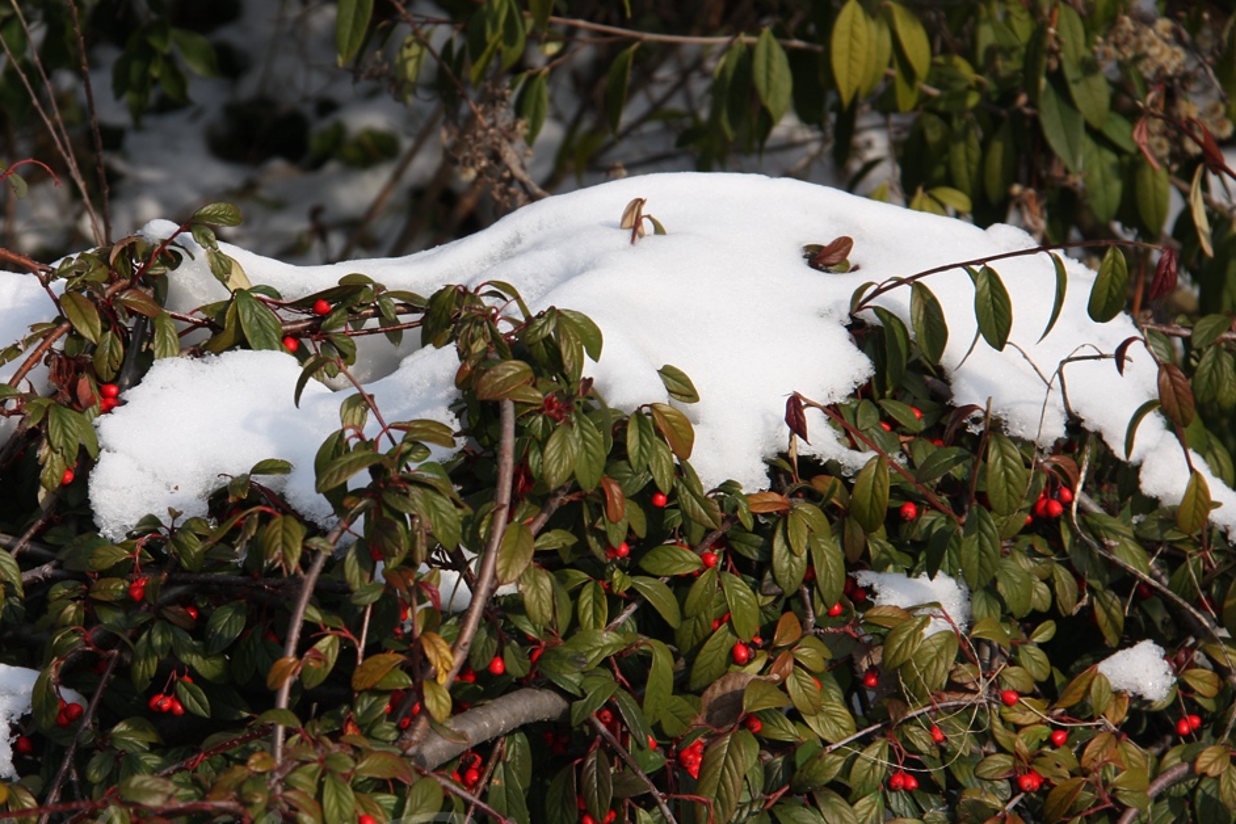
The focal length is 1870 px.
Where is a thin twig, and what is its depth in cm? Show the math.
Position in the image: (494, 541)
Edges: (452, 680), (512, 403)
Size in the image = √((512 − 452)² + (680 − 403)²) = 283 px
Physical size ≈ 9.2 cm
Distance = focal length × physical size / size in the image = 1870 × 9.2 / 283 = 60.8 cm
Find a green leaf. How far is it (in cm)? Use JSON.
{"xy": [852, 50], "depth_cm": 99.6}
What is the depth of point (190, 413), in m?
0.676
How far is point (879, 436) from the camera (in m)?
0.672
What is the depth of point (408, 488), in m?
0.584
